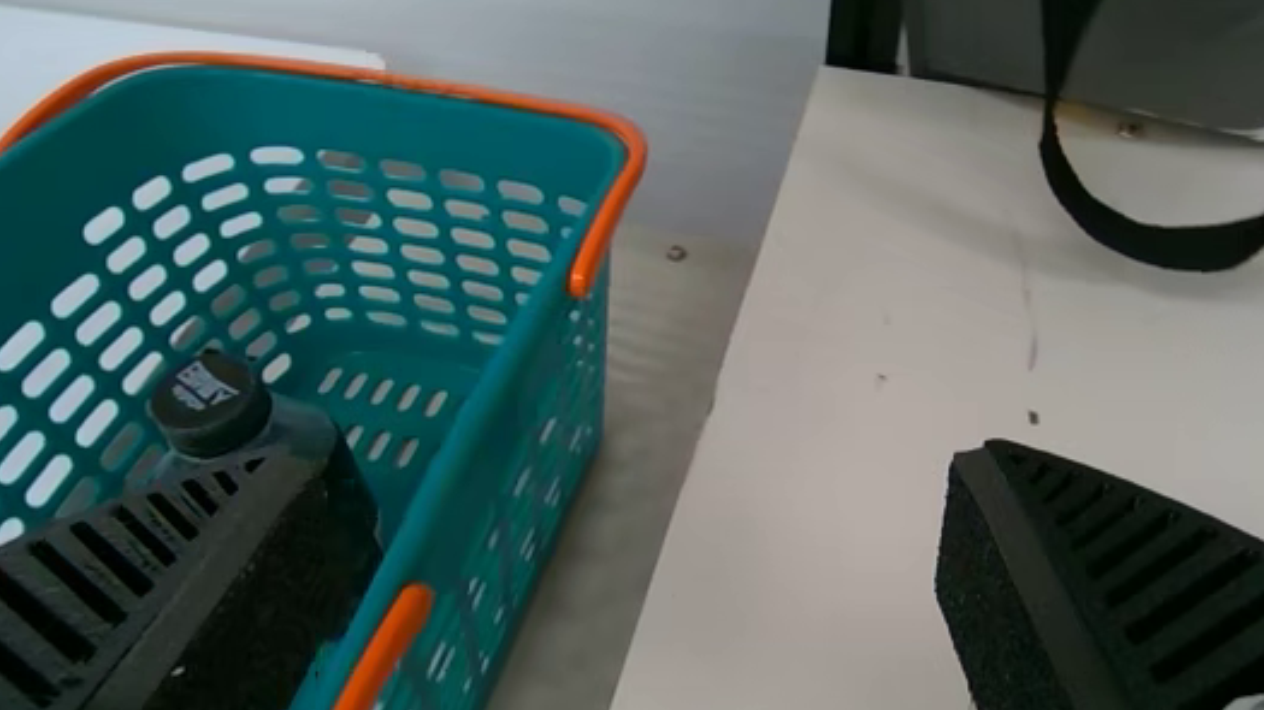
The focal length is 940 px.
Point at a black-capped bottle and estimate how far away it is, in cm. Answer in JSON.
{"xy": [210, 405], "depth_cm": 35.2}
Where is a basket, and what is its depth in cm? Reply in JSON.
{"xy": [542, 405], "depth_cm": 37.4}
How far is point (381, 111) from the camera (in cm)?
46.0
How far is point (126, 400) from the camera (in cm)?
45.7
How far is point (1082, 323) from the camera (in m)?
0.410
